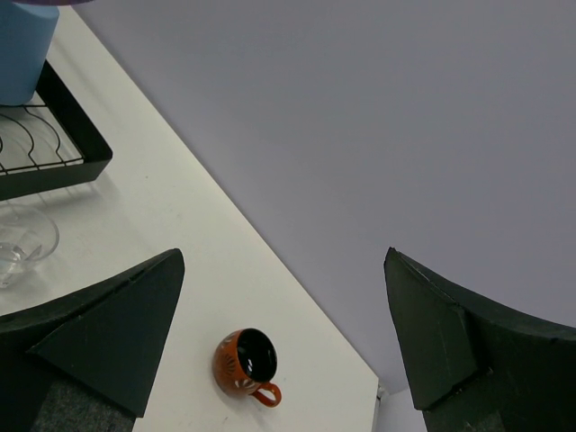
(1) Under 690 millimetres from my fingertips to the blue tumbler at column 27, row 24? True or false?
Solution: true
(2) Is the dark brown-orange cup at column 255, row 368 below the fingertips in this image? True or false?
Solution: True.
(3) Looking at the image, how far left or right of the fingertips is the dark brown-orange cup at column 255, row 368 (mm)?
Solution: Best guess: 52 millimetres left.
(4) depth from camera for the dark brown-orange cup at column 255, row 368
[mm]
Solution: Looks like 497 millimetres.
